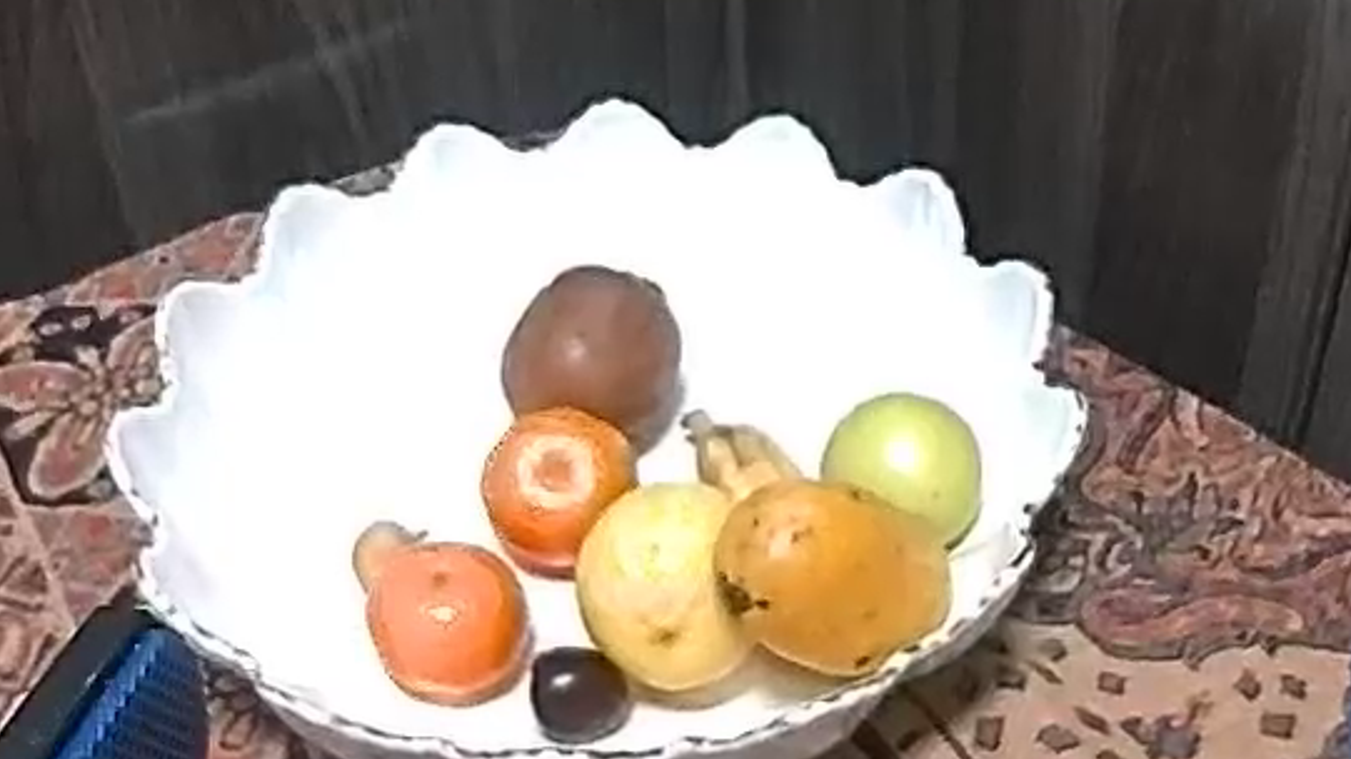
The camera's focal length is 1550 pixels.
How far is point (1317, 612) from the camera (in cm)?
43.7
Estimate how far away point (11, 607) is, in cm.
44.1
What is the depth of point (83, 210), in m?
0.652
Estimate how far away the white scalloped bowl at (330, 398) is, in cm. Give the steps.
Real span ≈ 26.8 cm
Edge pixels: (147, 533), (1039, 368)
Apparent span = √((1039 - 147)² + (533 - 368)²) = 907 px
Depth = focal length · real span / apparent span = 1550 · 26.8 / 907 = 45.8 cm
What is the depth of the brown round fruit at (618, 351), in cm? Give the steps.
Real span ≈ 5.3 cm
Edge pixels: (513, 330), (676, 364)
Apparent span = √((676 - 513)² + (364 - 330)²) = 167 px
Depth = focal length · real span / apparent span = 1550 · 5.3 / 167 = 49.2 cm
